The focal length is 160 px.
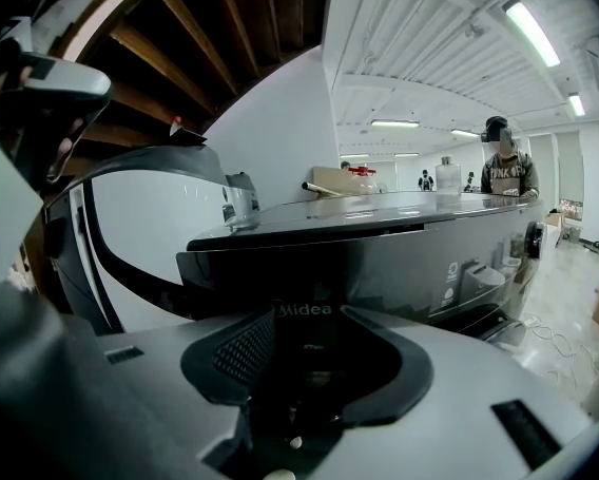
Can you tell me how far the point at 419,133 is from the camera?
322.0 cm

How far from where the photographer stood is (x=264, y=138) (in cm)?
131.4

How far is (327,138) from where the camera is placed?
4.452ft

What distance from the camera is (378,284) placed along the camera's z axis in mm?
94

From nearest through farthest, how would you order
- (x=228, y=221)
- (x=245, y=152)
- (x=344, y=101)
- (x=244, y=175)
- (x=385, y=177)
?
(x=228, y=221) → (x=244, y=175) → (x=245, y=152) → (x=344, y=101) → (x=385, y=177)

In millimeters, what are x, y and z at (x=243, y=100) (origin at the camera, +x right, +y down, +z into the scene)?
(-555, -1319, 1163)

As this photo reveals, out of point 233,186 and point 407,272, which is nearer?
point 407,272

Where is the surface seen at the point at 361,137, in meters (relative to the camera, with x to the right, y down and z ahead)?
(1.779, -2.964, 3.892)

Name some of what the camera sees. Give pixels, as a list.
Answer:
- dark glossy panel [389, 265]

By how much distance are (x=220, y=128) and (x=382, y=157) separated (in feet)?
18.746

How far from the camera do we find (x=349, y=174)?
1426 millimetres

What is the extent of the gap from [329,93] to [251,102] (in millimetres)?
785

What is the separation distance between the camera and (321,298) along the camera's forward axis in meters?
0.096

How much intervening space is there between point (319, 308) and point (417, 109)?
169.26 inches

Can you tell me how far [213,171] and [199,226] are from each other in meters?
0.195

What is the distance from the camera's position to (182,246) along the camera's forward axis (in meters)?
0.314

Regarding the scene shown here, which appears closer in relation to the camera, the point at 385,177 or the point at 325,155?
the point at 325,155

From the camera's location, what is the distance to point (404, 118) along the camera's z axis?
273.7 centimetres
